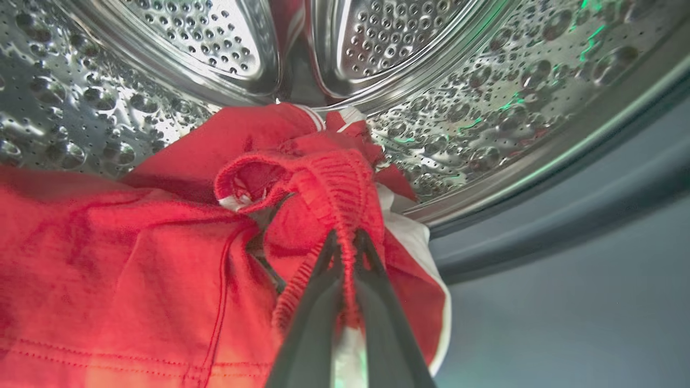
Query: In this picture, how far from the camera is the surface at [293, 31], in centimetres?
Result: 27.4
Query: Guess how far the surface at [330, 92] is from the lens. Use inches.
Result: 12.8
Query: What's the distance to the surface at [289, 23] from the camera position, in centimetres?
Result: 26.6
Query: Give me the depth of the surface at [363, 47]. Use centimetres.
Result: 29.3
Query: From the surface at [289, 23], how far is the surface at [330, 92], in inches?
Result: 3.4
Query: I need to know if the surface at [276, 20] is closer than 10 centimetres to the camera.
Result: no
